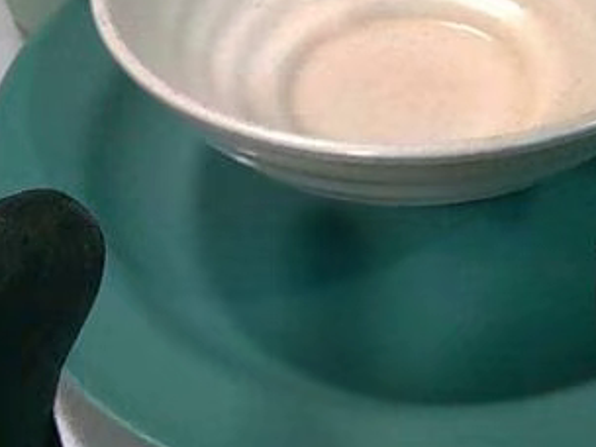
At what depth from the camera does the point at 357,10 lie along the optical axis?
25.3 cm

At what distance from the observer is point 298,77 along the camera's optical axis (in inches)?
9.58

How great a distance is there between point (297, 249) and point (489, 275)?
0.05 metres

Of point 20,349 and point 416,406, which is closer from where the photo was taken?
point 20,349

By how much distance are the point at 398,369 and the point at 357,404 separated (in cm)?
1.9

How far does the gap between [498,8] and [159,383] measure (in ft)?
0.50

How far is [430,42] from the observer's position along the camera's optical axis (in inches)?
9.76

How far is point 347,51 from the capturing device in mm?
248

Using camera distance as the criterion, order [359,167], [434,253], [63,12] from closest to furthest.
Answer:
[359,167] < [434,253] < [63,12]

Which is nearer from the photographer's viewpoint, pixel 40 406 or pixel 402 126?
pixel 40 406

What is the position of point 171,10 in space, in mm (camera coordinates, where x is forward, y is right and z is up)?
(227, -36, 61)

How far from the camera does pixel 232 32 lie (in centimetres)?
24.1

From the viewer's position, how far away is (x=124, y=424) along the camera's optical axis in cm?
16.7

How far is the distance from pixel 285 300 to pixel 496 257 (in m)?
0.06

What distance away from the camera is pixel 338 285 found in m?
0.21

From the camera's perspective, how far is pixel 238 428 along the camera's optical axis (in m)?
0.17

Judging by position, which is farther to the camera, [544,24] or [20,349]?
[544,24]

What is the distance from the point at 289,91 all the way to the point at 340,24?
3.1 cm

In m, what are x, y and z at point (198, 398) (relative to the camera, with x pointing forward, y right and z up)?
(0.176, -0.021, -0.038)

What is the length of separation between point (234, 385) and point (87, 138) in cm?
9.3

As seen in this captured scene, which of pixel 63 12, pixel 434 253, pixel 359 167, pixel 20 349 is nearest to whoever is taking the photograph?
pixel 20 349

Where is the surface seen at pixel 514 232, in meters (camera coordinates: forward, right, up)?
(0.214, 0.058, -0.002)

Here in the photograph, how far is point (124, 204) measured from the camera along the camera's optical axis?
225mm
